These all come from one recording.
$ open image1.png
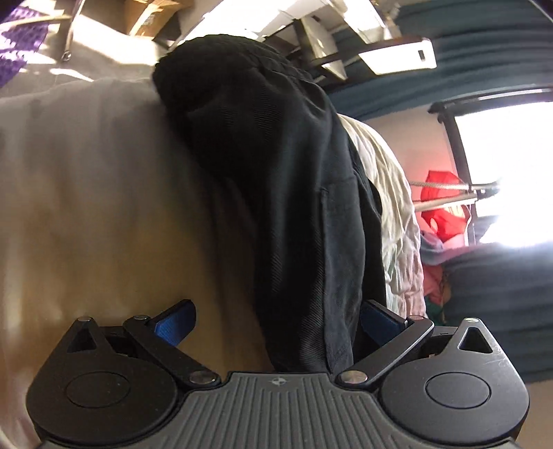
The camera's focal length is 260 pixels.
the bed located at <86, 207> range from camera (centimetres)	10.4
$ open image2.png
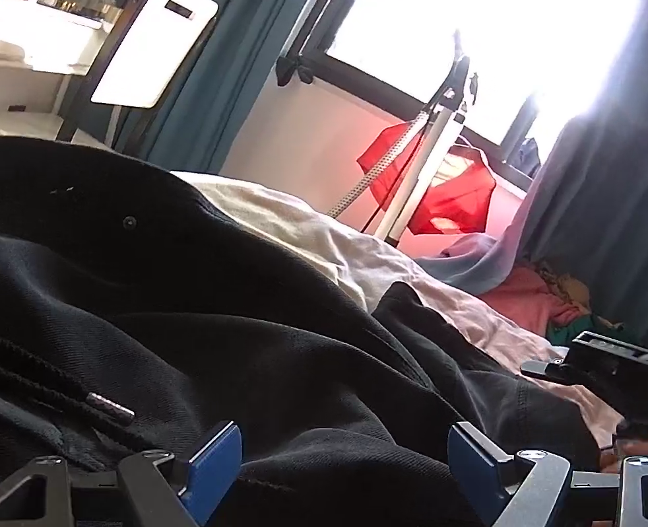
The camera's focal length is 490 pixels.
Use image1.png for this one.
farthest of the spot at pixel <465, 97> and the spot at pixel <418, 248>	spot at pixel <465, 97>
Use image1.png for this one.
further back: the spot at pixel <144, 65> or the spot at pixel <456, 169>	spot at pixel <456, 169>
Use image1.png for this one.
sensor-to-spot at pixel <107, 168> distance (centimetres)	11.7
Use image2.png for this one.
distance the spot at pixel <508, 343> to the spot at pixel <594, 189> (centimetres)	121.6
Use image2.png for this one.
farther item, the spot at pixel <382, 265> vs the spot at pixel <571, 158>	spot at pixel <571, 158>
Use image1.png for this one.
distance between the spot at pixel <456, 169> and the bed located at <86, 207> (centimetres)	195.8
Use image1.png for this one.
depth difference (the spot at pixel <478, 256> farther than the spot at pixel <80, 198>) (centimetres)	118.7
